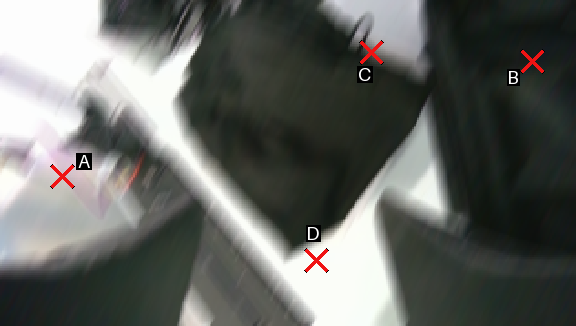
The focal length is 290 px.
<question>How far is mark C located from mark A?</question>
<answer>75.1 centimeters</answer>
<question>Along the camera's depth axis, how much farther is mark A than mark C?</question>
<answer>34.9 centimeters</answer>
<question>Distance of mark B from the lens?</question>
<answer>36.9 centimeters</answer>
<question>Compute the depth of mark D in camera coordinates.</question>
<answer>43.4 centimeters</answer>
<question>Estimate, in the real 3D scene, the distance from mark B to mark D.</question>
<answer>39.1 centimeters</answer>
